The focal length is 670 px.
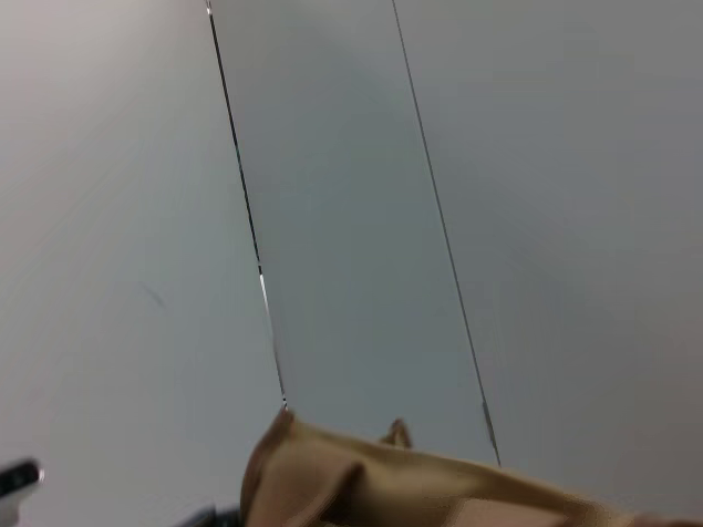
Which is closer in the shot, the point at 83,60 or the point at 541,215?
the point at 541,215

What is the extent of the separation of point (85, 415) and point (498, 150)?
1.917 ft

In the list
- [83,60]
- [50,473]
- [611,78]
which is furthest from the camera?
[83,60]

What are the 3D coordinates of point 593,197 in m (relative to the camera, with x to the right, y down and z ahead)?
(0.213, -0.058, 0.590)

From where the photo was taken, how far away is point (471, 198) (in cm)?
69.0

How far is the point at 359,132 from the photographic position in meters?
0.814

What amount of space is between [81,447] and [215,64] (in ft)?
1.956

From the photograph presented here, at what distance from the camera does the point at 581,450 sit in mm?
612

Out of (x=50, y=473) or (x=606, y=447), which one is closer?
(x=606, y=447)

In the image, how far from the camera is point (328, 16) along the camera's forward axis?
33.33 inches

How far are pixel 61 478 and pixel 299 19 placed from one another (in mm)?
644

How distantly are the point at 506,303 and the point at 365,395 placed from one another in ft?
0.820

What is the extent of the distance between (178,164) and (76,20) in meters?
0.235

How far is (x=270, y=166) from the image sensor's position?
96.2 centimetres

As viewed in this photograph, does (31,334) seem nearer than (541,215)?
No

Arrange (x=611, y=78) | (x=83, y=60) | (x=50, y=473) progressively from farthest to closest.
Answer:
(x=83, y=60) → (x=50, y=473) → (x=611, y=78)

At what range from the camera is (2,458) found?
773 millimetres

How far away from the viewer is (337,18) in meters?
0.834

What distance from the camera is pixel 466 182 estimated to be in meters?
0.693

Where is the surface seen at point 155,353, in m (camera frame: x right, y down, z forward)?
(-0.261, 0.120, 0.901)

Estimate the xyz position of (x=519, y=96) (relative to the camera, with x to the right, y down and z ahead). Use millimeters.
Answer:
(160, -159, 641)

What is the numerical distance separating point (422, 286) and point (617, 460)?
265 millimetres

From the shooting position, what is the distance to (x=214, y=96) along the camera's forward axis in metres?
1.046
